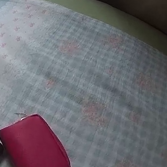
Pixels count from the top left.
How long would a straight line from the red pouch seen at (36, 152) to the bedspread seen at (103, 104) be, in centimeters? 15.4 cm
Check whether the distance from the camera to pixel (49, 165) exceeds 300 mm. no
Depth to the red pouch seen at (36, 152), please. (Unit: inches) 8.6 in
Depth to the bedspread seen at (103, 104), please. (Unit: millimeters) 328 mm
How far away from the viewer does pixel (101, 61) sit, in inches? 15.3 in
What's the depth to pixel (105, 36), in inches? 17.5 in
